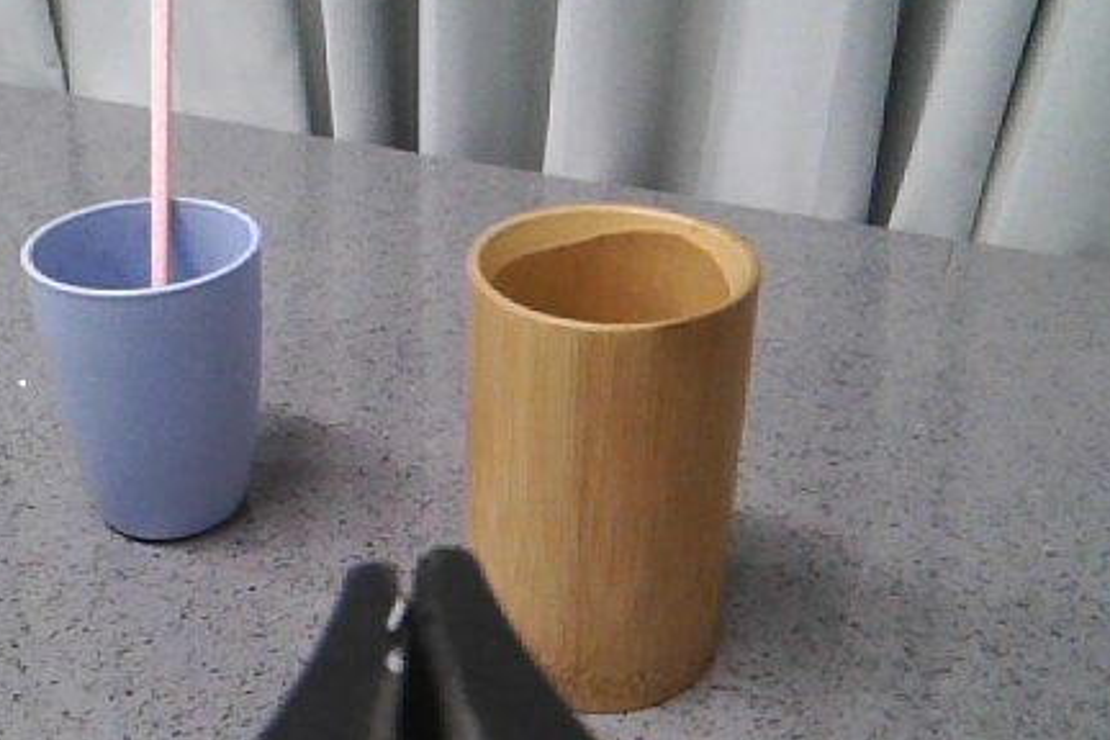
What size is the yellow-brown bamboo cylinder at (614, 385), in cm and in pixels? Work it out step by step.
Real span: about 14.8 cm
Edge pixels: (614, 206), (614, 710)
Span in the image = 710 - 206 = 504 px
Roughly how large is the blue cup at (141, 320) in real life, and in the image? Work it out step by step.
Real span: about 11.9 cm
Edge pixels: (141, 201), (141, 538)
Span in the image = 538 - 201 = 337 px
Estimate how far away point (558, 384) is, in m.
0.321
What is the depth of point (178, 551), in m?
0.440
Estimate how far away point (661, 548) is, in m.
0.344
